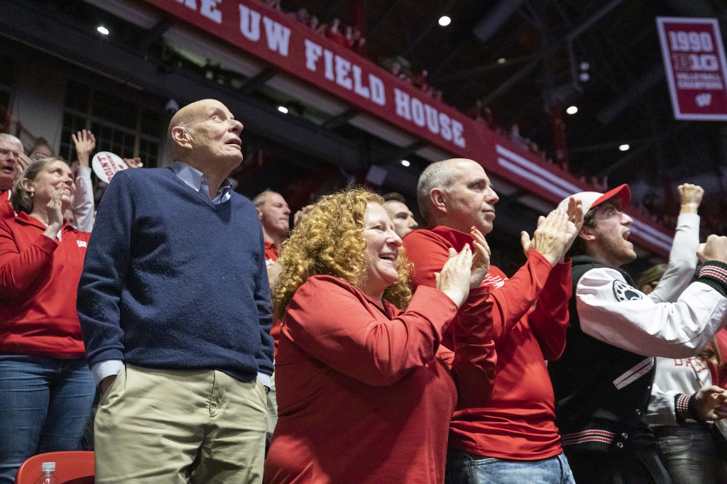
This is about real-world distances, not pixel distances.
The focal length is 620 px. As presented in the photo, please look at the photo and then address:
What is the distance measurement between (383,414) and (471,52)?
37.4 ft

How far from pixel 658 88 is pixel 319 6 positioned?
27.5ft

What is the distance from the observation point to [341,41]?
6301 mm

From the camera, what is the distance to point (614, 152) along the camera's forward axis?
14617 mm

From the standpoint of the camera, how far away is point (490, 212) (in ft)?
6.66

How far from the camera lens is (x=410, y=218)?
3281 mm

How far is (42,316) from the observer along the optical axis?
212cm

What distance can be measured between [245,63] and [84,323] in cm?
382

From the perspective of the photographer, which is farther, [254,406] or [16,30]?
[16,30]

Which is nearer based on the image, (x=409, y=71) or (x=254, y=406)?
(x=254, y=406)

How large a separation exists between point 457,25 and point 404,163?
504 cm

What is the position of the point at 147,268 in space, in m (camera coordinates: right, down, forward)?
(-0.54, 0.07, 1.57)

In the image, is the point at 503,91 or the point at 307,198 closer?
the point at 307,198

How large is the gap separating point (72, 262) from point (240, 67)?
305cm

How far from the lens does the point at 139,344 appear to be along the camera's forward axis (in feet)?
4.91

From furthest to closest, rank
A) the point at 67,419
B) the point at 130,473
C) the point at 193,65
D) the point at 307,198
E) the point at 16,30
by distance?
1. the point at 307,198
2. the point at 193,65
3. the point at 16,30
4. the point at 67,419
5. the point at 130,473

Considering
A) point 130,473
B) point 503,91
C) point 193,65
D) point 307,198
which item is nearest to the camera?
point 130,473

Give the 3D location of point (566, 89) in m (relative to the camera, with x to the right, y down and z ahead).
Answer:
(3.83, -2.89, 11.80)

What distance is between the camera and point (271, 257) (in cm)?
329

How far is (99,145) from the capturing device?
5602mm

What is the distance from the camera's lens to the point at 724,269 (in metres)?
1.89

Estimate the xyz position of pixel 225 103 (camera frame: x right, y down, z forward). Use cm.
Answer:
(-121, -122, 547)

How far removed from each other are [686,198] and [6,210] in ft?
8.72
